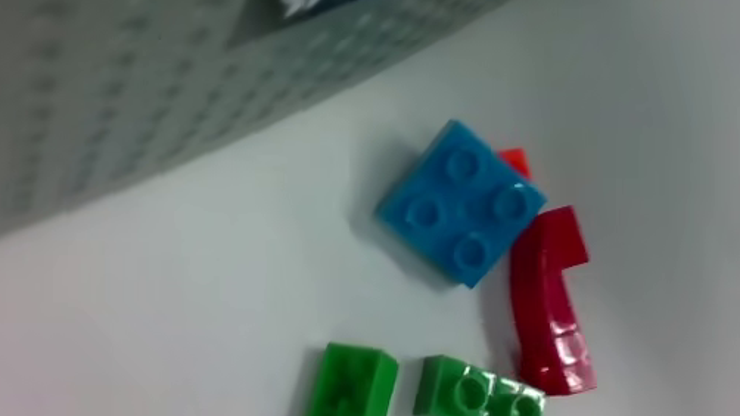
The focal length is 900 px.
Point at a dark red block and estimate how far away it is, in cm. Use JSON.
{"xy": [553, 351], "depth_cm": 22.6}
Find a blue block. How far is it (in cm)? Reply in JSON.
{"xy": [462, 205], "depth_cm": 22.1}
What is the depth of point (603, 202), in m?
0.255
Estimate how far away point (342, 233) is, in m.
0.224
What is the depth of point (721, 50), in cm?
28.5
